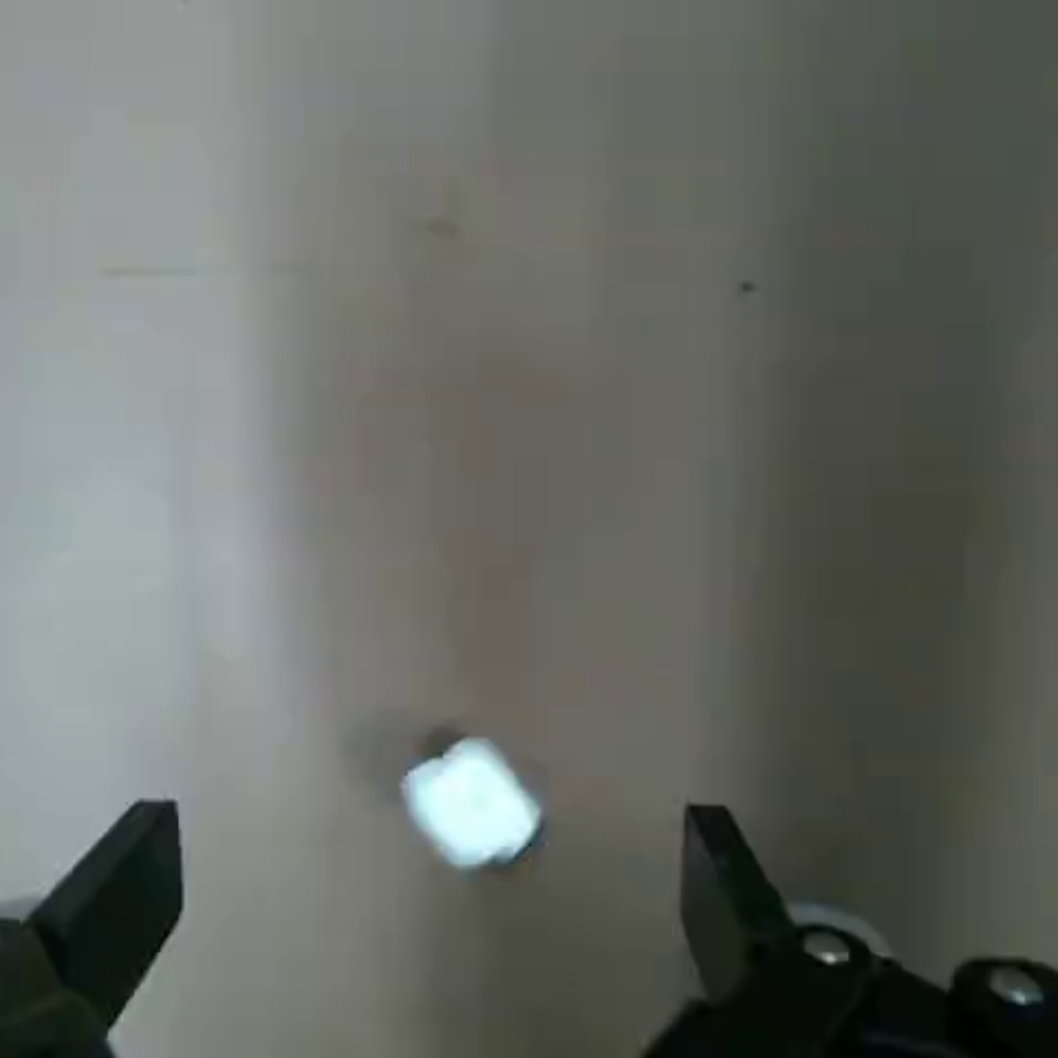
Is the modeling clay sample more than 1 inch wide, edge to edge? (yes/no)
yes
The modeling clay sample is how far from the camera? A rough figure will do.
around 12 inches
